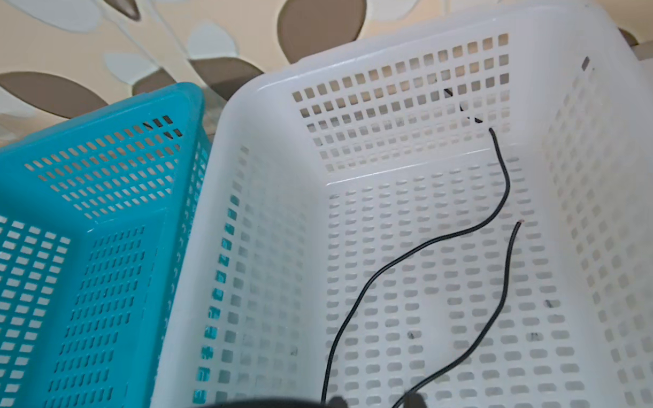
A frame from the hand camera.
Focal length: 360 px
Would pixel 251,4 be farther from the viewpoint than pixel 347,335? (Y/N) -> Y
Would pixel 178,113 be farther from the viewpoint than pixel 259,130? (Y/N) -> Y
Would pixel 243,134 be farther from the viewpoint than pixel 589,201? (Y/N) -> Y
Is pixel 391,337 more than 0.1 m from where the picture was taken? (Y/N) -> Y
